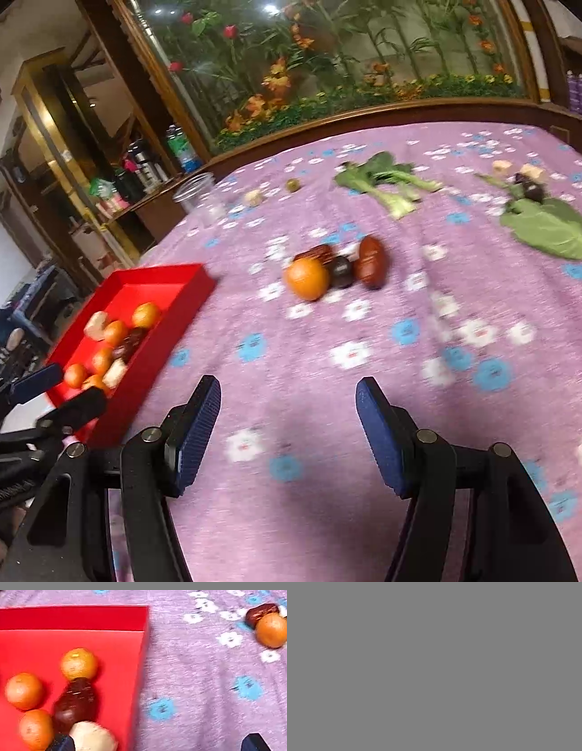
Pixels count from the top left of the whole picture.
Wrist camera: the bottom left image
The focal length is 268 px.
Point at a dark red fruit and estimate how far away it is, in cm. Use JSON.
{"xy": [74, 705], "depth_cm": 19.4}
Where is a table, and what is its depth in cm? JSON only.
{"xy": [202, 720], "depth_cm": 21.2}
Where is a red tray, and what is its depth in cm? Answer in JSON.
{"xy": [55, 619], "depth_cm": 28.7}
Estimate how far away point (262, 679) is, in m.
0.235
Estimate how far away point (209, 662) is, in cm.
25.5
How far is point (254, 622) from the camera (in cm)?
27.1
